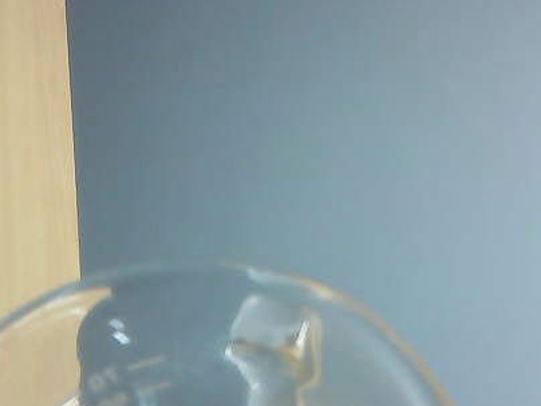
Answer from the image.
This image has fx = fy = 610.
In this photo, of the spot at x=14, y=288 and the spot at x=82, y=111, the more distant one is the spot at x=82, y=111.
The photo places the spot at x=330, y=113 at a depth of 26.1 in.
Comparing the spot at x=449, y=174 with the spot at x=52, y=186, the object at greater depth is the spot at x=449, y=174.
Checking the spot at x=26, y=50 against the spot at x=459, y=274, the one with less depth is the spot at x=26, y=50.
